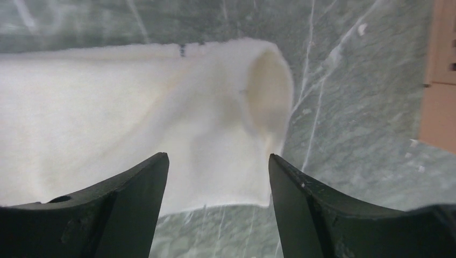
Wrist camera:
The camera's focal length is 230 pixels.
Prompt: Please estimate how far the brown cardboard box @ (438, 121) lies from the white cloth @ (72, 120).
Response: 340 mm

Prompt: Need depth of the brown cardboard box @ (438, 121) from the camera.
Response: 231 mm

